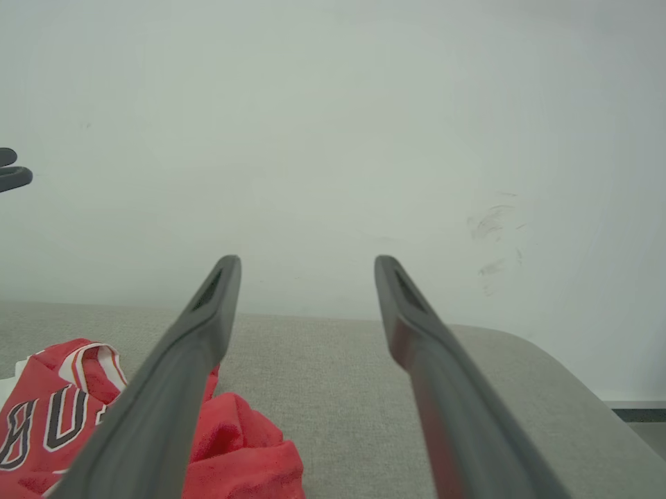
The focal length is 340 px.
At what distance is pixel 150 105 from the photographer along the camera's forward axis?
0.542 m

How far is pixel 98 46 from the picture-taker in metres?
0.509

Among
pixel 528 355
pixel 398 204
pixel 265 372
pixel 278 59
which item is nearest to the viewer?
pixel 265 372

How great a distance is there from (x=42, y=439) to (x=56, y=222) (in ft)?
1.826

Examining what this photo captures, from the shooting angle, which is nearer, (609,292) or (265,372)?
(265,372)

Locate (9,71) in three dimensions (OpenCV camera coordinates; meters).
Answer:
(-0.556, -0.309, 0.509)

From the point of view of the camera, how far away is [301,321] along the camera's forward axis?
0.477 metres

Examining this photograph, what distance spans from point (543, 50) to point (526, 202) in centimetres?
24.6

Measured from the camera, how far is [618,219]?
2.119ft

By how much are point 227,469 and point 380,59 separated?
0.575m

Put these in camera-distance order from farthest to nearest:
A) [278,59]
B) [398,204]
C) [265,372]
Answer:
[398,204] > [278,59] > [265,372]

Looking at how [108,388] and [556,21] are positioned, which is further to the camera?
[556,21]

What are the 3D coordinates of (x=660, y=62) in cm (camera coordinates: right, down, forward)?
(53.8, -30.8, 56.3)

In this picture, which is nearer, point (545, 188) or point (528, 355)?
point (528, 355)

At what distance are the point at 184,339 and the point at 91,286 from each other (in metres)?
0.724

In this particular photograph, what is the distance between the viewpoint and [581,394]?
38.9 cm

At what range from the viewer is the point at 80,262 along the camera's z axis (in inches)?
24.42

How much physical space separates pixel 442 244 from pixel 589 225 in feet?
0.885

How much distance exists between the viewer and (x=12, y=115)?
53.1 centimetres

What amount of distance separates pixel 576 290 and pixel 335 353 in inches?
21.83

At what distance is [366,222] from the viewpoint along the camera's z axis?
624 mm

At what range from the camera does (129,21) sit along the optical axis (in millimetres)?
502

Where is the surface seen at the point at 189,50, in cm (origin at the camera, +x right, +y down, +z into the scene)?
(-23.3, -32.5, 52.1)
